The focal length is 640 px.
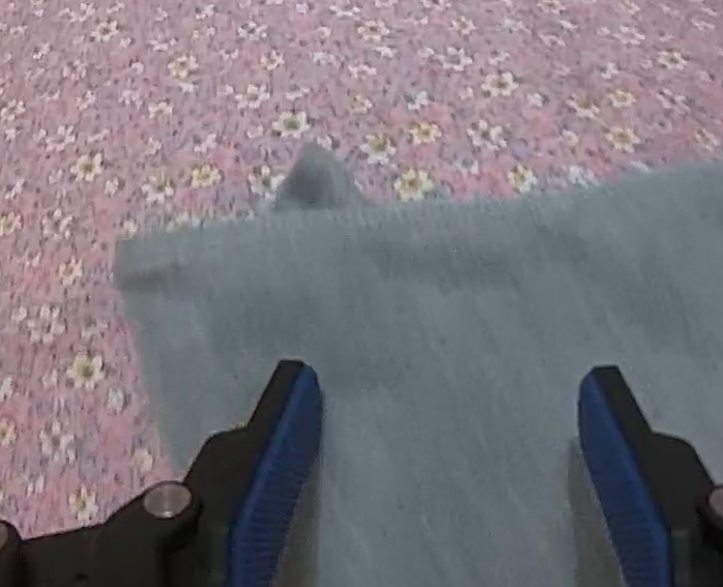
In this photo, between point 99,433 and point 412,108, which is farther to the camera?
point 412,108

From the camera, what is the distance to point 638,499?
80mm

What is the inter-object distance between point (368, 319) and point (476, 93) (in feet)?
0.25

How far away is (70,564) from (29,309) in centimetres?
9.1

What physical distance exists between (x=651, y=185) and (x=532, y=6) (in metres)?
0.08

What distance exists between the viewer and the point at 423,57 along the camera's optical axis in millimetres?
177

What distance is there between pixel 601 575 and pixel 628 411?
0.04 m

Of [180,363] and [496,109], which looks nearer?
[180,363]

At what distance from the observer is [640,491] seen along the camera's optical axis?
0.264ft

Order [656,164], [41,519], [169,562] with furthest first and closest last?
[656,164], [41,519], [169,562]

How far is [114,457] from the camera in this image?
13.2 centimetres

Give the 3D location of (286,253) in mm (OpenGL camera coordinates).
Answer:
(-17, 9, -144)

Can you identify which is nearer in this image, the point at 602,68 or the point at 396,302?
the point at 396,302

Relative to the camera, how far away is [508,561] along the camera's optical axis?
117mm

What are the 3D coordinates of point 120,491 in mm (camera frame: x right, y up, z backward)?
(-53, -44, -128)

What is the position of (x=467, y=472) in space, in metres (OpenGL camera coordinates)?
(0.021, -0.037, -0.125)

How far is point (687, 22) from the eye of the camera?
0.603ft

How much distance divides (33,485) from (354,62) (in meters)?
0.14

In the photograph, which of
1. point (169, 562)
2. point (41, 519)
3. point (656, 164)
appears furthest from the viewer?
point (656, 164)

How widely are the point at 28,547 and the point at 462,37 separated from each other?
0.17 meters

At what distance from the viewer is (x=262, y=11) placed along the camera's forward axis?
0.19 metres

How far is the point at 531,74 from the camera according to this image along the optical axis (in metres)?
0.17

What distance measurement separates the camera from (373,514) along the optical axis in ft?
0.40
